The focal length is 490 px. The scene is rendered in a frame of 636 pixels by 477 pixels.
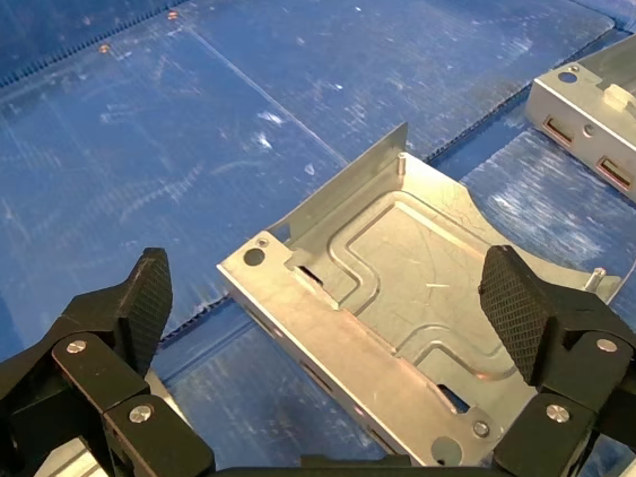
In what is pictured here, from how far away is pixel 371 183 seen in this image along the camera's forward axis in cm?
22.6

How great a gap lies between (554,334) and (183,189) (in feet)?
0.585

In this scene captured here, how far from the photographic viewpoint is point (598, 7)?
0.307 meters

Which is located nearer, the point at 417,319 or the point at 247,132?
the point at 417,319

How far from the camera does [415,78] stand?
0.277 meters

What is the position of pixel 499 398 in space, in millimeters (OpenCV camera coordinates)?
(62, 54, 170)

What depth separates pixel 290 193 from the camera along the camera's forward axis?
0.765 ft

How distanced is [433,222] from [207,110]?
0.468ft

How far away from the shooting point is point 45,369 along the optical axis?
10.3 cm

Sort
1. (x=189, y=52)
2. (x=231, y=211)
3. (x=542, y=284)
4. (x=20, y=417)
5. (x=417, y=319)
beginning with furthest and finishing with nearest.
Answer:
(x=189, y=52) → (x=231, y=211) → (x=417, y=319) → (x=542, y=284) → (x=20, y=417)

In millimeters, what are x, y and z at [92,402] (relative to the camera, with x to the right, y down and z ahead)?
(-41, 30, 86)

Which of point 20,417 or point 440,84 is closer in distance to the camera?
point 20,417

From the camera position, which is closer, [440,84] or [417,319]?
[417,319]

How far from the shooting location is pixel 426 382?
150 millimetres

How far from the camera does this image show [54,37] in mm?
312

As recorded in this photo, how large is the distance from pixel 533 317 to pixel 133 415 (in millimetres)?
98

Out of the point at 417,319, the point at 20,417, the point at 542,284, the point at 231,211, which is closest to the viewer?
the point at 20,417

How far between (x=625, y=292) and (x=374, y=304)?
9.6 centimetres

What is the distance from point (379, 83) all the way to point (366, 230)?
105 millimetres

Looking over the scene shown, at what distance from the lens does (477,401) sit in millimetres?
169

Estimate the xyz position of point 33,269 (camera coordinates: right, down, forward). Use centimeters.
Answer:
(-13.1, 1.4, 21.9)

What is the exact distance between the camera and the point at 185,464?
73 mm

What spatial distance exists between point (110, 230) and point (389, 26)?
8.26 inches
